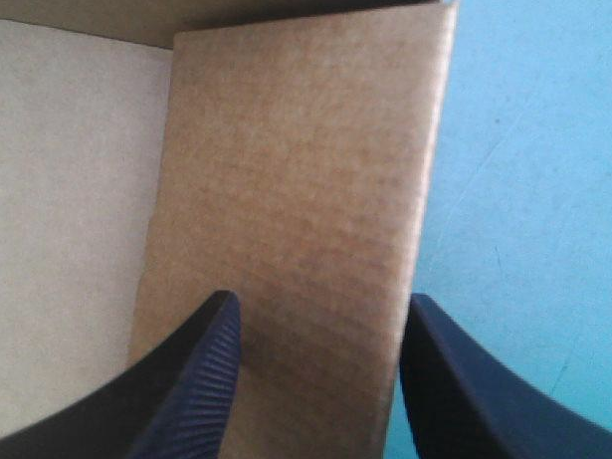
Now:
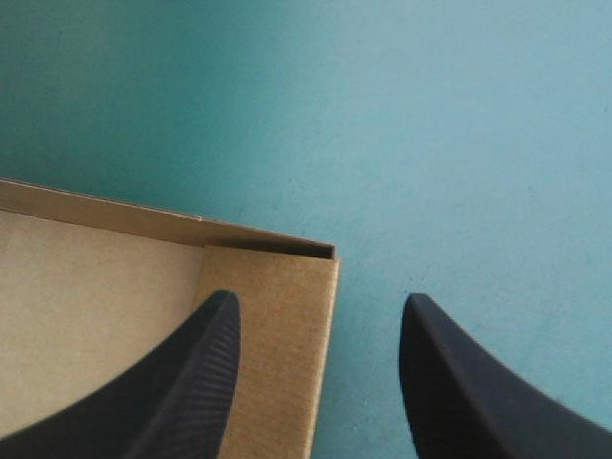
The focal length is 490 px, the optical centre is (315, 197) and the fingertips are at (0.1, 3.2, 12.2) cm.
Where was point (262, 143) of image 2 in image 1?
out of view
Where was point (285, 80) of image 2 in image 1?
out of view
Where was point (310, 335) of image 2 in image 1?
[383, 192]
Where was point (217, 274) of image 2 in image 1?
[196, 84]
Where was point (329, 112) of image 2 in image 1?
out of view
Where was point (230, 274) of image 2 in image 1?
[216, 80]
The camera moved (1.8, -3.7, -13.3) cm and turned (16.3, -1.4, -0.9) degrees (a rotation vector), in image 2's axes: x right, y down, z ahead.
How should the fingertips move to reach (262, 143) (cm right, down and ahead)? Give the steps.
In image 1: out of view, so can't triangulate
Depth: about 34.7 cm
Right of the camera = (x - centre x) * depth / focal length = (262 - 315) * 34.7 / 490 = -3.8 cm
Down from the camera = (y - centre y) * depth / focal length = (143 - 197) * 34.7 / 490 = -3.8 cm
From the fingertips = (right, down, depth) - fingertips = (-3.8, -3.8, 34.7) - (0.1, 3.2, 12.2) = (-3.9, -7.0, 22.5) cm
Between the fingers? no
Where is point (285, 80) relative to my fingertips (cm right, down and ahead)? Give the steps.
In image 1: out of view, so can't triangulate
Depth: about 35.7 cm
Right of the camera = (x - centre x) * depth / focal length = (285 - 315) * 35.7 / 490 = -2.2 cm
Down from the camera = (y - centre y) * depth / focal length = (80 - 197) * 35.7 / 490 = -8.5 cm
From the fingertips = (right, down, depth) - fingertips = (-2.2, -8.5, 35.7) - (0.1, 3.2, 12.2) = (-2.3, -11.7, 23.5) cm
Between the fingers? no
